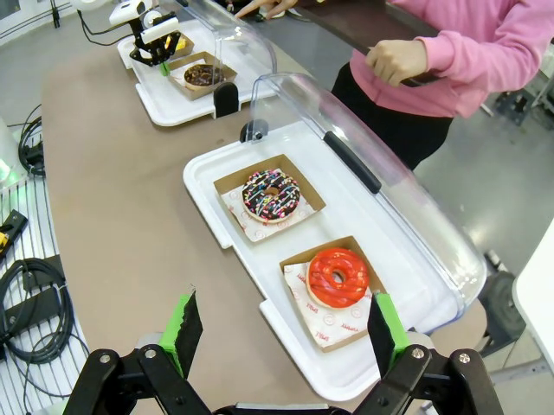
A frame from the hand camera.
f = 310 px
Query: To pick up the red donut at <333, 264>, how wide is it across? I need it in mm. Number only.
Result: 92
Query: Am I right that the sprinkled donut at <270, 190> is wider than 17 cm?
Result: No
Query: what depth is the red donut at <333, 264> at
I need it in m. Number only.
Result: 0.448
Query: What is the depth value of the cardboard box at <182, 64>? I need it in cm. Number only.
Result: 71.5
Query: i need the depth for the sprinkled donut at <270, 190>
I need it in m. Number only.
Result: 0.501
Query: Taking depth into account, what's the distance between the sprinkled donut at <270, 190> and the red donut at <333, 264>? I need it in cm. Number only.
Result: 15.4
